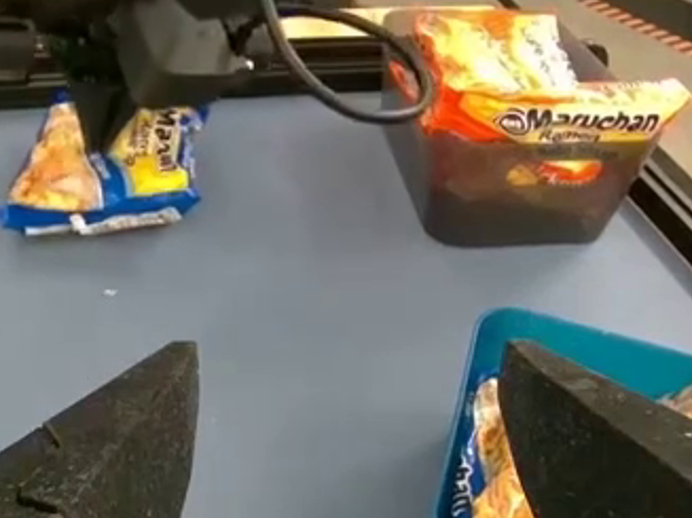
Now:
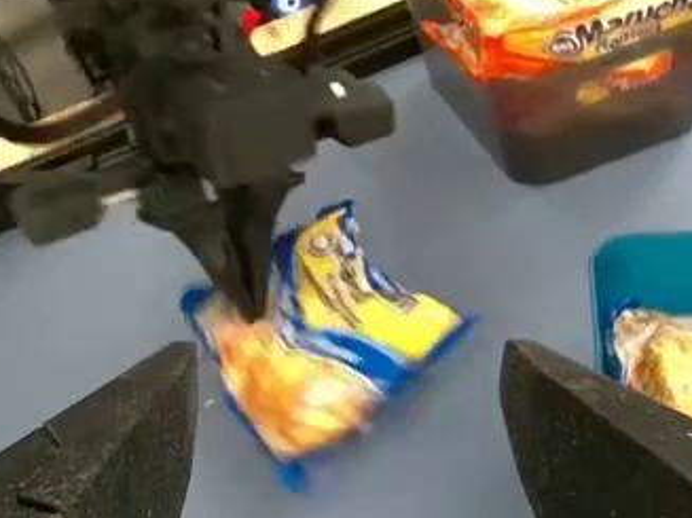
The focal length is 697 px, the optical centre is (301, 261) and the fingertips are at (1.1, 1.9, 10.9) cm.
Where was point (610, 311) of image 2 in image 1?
[479, 375]
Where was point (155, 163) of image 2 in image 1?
[88, 66]
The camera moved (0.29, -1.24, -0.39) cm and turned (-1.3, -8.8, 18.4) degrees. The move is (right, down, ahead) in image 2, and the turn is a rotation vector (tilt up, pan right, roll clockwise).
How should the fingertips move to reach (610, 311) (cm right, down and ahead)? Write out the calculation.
In image 1: (479, 375)
Lens distortion: small
Corrected for the turn = (479, 375) rotated by (1.3, 8.8, -18.4) degrees = (623, 282)
Shift in y = 282 - 311 = -29 px
Pixels from centre = 282 - 261 = 21 px
Depth = (focal length · move down - pixels from centre · move ahead) / shift = (697 · (-1.24) - 21 · (-0.39)) / (-29) = (-864.28 - (-8.19)) / (-29) = -856.09 / (-29) = 29.5 cm
Right of the camera = (x - centre x) · depth / focal length = (610 - 301) · 29.5 / 697 = 13.1 cm
Down from the camera = (y - centre y) · depth / focal length = (311 - 261) · 29.5 / 697 = 2.1 cm
Offset = (right, down, depth) - fingertips = (13.1, 2.1, 29.5) - (1.1, 1.9, 10.9) = (12.0, 0.2, 18.6) cm
Between the fingers? no
